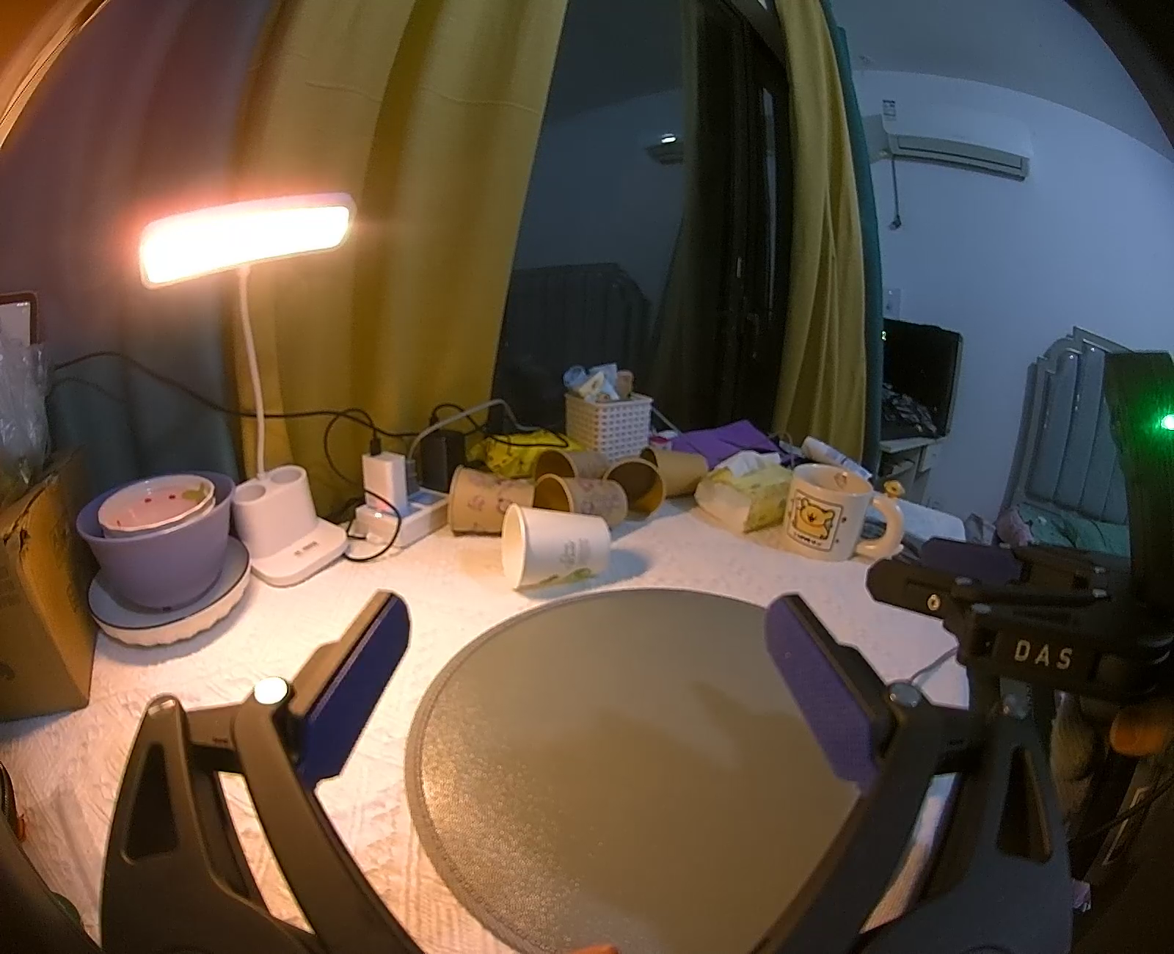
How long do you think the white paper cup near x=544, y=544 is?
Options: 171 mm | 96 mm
96 mm
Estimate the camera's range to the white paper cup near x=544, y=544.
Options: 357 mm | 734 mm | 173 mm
357 mm
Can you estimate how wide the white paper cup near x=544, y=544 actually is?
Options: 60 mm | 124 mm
60 mm
